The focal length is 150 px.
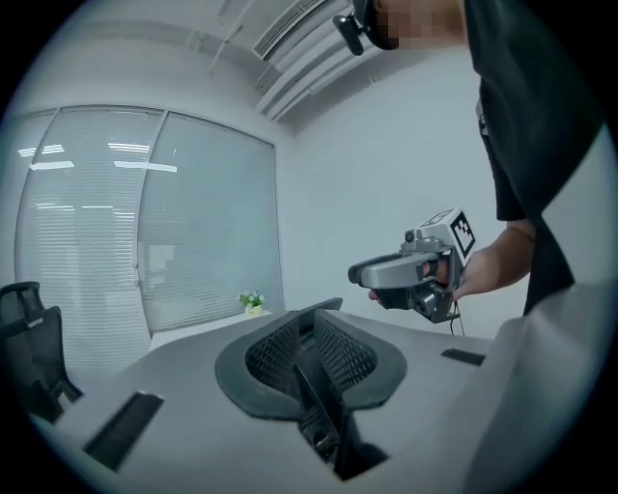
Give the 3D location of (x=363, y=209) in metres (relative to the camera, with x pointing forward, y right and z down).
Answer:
(1.061, 0.414, -0.278)

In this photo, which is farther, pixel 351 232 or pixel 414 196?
pixel 351 232

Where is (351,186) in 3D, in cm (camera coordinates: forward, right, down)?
(111.6, 34.7, -48.6)

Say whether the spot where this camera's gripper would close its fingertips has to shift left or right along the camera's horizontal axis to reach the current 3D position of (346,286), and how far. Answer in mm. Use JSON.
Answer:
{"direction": "right", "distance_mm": 293}

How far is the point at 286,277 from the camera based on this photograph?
1.37m

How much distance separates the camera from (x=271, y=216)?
132.3 centimetres

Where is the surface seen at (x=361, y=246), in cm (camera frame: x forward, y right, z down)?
(107.3, 39.7, 0.4)

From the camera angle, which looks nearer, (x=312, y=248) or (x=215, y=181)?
(x=215, y=181)

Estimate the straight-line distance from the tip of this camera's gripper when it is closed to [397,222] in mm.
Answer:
1008

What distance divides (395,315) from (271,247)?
1140 millimetres

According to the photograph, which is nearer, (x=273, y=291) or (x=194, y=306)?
(x=194, y=306)

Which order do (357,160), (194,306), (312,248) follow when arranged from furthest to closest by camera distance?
(312,248)
(357,160)
(194,306)

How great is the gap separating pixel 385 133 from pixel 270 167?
1.08 metres

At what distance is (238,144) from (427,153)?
150.9cm

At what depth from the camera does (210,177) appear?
92.6cm

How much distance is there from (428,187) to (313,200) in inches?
38.26

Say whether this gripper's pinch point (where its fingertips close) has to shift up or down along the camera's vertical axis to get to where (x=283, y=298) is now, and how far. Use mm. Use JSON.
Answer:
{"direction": "down", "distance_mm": 458}

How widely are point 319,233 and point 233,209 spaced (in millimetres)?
769

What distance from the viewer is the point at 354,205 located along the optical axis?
43.58 inches

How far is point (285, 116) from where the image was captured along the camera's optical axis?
1.49 meters

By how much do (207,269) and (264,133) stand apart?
1.44 metres

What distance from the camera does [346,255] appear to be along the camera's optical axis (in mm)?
1162

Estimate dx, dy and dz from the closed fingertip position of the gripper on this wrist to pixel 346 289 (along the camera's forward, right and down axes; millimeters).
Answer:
(1040, 294, 309)

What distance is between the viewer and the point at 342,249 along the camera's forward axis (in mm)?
1188

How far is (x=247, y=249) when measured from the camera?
113.2 centimetres

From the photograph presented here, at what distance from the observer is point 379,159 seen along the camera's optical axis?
955mm

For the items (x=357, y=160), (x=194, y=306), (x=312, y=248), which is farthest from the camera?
(x=312, y=248)
